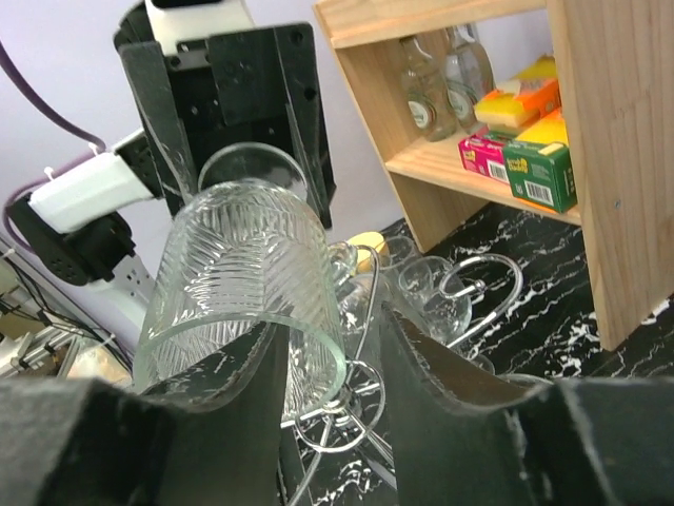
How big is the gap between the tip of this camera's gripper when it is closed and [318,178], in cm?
9.0

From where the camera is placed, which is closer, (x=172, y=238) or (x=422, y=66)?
(x=172, y=238)

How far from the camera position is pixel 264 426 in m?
0.09

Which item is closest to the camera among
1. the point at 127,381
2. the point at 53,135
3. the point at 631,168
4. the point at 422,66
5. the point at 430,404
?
the point at 430,404

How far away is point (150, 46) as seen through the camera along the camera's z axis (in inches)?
8.48

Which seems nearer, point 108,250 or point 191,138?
point 191,138

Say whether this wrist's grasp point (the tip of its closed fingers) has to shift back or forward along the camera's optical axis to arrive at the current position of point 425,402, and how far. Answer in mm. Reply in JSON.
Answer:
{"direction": "back", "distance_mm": 80}

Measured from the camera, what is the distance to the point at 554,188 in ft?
1.34

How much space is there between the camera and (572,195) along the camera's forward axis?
41.9 centimetres

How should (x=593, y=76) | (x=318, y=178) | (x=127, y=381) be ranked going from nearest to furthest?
1. (x=318, y=178)
2. (x=593, y=76)
3. (x=127, y=381)

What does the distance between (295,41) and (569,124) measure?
0.26 m

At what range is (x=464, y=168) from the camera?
579 mm

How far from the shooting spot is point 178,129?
0.21 metres

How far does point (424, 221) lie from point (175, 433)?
2.586 feet

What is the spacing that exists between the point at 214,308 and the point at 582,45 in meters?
0.35

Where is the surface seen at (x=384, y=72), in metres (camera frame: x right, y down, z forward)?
(0.070, -0.298, 0.662)

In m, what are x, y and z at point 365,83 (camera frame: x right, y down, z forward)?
(0.040, -0.277, 0.657)

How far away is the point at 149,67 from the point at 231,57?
4.3 centimetres

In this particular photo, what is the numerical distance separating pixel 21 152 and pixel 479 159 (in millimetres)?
788

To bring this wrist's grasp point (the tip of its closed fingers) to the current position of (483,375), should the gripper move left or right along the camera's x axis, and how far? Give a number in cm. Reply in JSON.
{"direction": "right", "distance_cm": 3.0}

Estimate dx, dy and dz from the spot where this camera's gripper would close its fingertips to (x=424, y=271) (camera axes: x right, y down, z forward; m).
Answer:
(0.104, -0.002, 0.358)

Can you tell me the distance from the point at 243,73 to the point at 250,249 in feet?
0.47

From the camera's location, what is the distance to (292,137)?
8.87 inches

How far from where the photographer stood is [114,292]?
53.6cm

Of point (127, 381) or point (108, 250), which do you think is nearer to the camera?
point (108, 250)

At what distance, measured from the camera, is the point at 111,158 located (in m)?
0.38

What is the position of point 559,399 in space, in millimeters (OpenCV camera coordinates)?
(18, 12, 34)
